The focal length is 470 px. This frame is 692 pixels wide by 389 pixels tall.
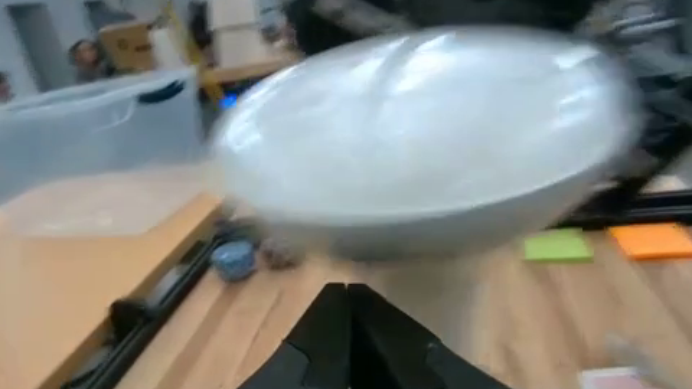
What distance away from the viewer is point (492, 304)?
507 millimetres

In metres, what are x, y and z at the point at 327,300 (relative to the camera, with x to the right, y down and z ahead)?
(-0.004, 0.021, 0.090)

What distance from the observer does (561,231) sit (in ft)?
1.994

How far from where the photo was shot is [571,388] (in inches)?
15.35

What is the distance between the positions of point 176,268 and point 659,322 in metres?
0.604

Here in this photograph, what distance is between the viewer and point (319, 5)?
24.5 cm

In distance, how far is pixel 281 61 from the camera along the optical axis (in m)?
2.076

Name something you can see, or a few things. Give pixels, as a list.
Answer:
- dome [423,133]

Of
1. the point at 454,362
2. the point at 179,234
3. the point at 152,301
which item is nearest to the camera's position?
the point at 454,362

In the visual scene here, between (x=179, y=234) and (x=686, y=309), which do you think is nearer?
(x=686, y=309)

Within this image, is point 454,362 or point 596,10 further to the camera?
point 596,10

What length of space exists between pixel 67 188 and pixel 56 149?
0.258 feet

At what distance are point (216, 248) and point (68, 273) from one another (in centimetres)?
24.9

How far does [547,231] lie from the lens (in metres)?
0.613

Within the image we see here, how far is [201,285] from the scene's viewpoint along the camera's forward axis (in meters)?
0.638

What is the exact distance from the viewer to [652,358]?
1.340 feet

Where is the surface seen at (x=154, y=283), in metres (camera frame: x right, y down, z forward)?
(-0.284, 0.131, 0.665)

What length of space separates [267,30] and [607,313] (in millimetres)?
2067
